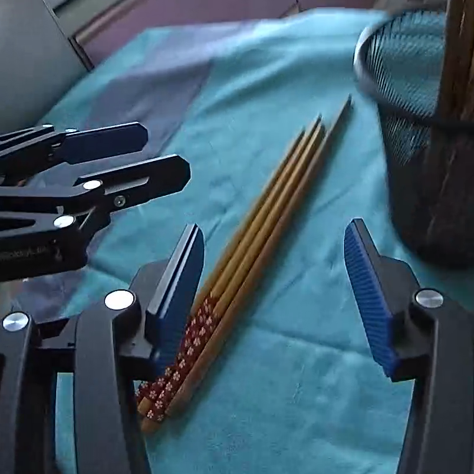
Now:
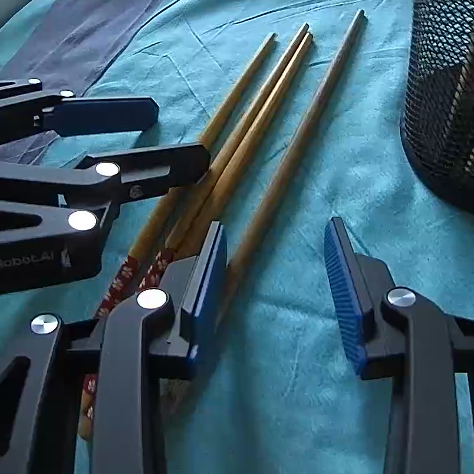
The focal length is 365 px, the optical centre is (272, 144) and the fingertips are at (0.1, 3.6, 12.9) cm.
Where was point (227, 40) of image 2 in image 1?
[258, 130]
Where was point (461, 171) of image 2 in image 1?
[430, 231]
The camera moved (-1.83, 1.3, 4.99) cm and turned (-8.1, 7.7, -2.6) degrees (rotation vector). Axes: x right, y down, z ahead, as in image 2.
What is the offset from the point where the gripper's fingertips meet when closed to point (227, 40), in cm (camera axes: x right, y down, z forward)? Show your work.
Match in image 1: (258, 130)
Lens distortion: too large to triangulate
Depth: about 21.2 cm
Right of the camera: about -2.7 cm
Down from the camera: about -6.2 cm
Offset = (right, down, depth) - fingertips = (-2.7, -6.2, 21.2) - (0.1, 3.6, 12.9) = (-2.8, -9.8, 8.3) cm
Is that point where the fingertips would close? no
